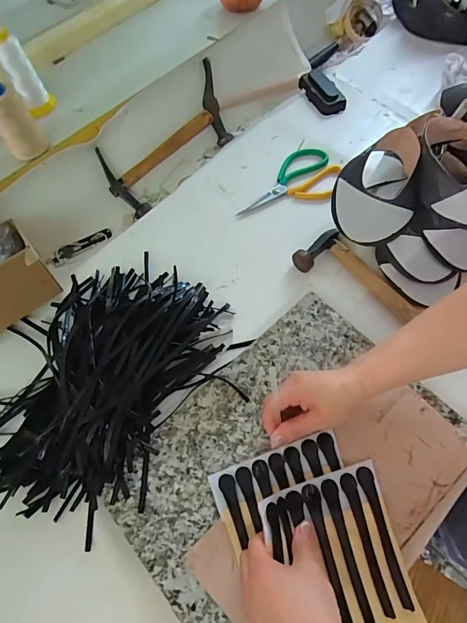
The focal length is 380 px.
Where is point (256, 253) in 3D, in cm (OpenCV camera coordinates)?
(3.7, -9.4, 61.6)

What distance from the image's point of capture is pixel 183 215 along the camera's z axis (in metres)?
0.632

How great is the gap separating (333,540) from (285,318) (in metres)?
0.267

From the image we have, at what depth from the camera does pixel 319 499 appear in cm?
42.2

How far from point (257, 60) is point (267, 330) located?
0.571 m

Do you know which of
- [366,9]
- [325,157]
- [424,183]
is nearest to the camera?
[424,183]

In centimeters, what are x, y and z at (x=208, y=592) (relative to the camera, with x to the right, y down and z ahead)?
(-2.6, 29.5, 40.2)

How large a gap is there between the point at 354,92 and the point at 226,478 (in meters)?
0.729

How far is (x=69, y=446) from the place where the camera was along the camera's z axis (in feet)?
1.475

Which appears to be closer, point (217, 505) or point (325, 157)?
point (217, 505)

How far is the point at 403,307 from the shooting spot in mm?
527

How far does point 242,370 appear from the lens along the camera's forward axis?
0.503 metres

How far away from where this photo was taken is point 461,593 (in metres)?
0.608

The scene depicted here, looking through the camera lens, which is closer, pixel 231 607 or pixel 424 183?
pixel 231 607

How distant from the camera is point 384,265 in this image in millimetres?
553

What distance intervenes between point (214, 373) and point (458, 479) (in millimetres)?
310

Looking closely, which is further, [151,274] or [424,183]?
[151,274]

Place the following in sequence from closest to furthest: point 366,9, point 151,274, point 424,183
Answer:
point 424,183 → point 151,274 → point 366,9

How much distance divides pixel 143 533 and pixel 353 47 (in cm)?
102.0

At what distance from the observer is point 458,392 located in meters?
0.500

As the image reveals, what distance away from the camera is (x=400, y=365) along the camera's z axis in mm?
411

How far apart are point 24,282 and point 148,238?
19.1 cm

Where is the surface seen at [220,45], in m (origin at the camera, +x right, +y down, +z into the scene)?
(-0.024, -0.500, 0.719)
